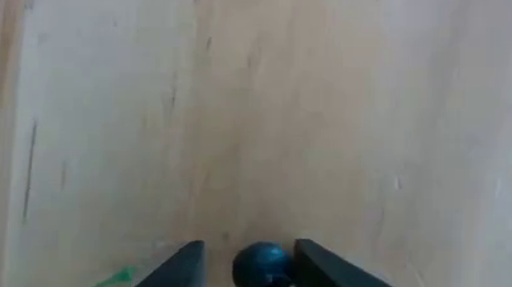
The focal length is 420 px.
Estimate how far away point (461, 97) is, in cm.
10.6
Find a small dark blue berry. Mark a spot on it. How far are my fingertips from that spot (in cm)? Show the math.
Where the fingertips would meet: pixel (257, 265), depth: about 10.9 cm
Small dark blue berry: pixel (261, 271), depth: about 10.5 cm
Ahead = object depth - fingertip depth = 10.5 - 10.9 = -0.4 cm
Right of the fingertips: about 0.0 cm
Down from the fingertips: about 0.1 cm
Total distance = sqrt(ahead^2 + right^2 + down^2) = sqrt((-0.4)^2 + 0.0^2 + 0.1^2) = 0.4 cm
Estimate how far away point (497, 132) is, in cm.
10.8
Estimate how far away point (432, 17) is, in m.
0.104
